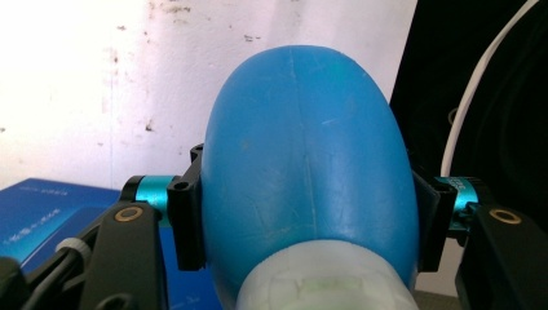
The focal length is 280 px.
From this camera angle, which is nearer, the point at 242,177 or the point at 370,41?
the point at 242,177

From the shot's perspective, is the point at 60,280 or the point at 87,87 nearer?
the point at 60,280

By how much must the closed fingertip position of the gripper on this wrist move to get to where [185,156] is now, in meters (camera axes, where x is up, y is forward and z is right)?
(0.005, 0.204, -0.110)

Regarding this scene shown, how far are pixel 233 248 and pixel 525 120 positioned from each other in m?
0.430

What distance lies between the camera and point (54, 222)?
0.805 ft

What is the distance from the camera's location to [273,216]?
0.225 ft

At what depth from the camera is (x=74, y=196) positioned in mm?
293

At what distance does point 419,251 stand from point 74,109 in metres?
0.341

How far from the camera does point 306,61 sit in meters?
0.087

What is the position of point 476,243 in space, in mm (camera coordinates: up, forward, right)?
(-22, 70, 51)

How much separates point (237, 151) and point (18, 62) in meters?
0.333

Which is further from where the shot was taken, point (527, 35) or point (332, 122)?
point (527, 35)

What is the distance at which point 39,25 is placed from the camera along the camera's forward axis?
0.272 metres

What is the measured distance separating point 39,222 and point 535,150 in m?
0.543

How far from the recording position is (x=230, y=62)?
11.43 inches

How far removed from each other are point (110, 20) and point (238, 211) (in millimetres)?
292

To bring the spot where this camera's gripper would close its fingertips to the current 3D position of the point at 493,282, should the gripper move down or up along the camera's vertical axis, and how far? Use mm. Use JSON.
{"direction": "down", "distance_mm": 20}

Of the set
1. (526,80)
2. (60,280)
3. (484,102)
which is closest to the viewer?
(60,280)

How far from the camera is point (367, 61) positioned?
29.8 cm

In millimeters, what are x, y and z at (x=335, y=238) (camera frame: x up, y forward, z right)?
(-20, 66, 14)

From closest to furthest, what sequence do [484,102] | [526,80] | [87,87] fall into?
[87,87] < [526,80] < [484,102]

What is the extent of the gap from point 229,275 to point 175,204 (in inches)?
0.98

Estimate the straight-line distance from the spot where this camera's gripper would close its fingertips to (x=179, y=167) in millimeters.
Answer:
238

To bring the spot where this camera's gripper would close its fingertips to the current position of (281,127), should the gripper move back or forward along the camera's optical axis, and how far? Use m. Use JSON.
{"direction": "back", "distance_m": 0.038}

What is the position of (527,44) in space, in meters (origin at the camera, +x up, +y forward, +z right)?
(0.132, 0.332, 0.302)

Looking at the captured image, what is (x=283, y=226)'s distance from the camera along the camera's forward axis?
0.067 meters

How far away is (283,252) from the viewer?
6.3cm
